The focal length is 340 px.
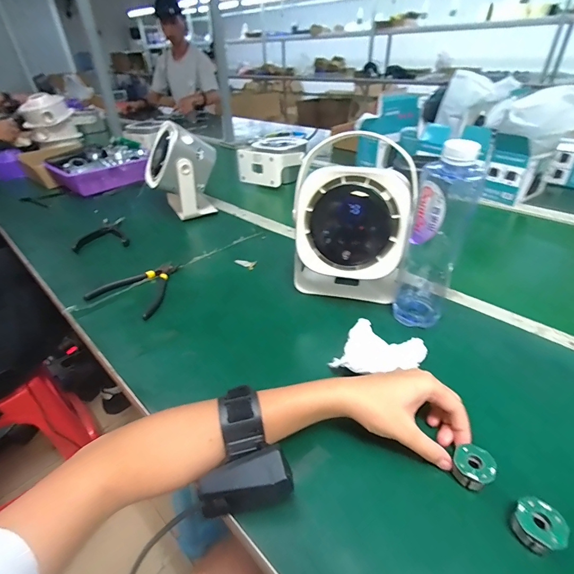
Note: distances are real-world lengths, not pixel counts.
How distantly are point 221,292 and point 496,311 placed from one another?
1.358ft

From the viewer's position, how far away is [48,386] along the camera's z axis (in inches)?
35.32

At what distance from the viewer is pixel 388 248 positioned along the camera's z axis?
0.442m

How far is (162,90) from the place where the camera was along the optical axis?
7.837ft

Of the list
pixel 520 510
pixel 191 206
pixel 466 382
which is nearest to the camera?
pixel 520 510

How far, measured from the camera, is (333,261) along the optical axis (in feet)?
1.521

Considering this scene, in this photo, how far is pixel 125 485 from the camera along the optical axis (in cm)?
26.4

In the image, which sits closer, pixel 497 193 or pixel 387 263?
pixel 387 263

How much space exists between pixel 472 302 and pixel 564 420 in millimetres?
194

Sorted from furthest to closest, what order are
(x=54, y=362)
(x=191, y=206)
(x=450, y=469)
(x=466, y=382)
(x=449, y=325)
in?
(x=54, y=362), (x=191, y=206), (x=449, y=325), (x=466, y=382), (x=450, y=469)

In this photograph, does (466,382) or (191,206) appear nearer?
(466,382)

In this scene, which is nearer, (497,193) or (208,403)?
(208,403)

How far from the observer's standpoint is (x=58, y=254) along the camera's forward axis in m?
0.783

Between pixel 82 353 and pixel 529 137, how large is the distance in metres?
1.596

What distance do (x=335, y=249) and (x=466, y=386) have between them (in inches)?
8.78

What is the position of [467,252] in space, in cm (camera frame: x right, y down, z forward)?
(46.4, -8.8, 87.4)

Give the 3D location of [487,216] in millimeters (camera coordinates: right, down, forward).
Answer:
(474, -166, 802)

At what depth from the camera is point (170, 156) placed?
0.692 metres

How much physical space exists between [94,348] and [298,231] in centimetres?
30.6

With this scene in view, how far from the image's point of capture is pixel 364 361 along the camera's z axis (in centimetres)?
37.7

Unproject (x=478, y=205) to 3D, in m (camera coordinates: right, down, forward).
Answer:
(0.444, -0.189, 0.788)

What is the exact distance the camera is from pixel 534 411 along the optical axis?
1.147 ft

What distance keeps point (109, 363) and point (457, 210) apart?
0.780 meters
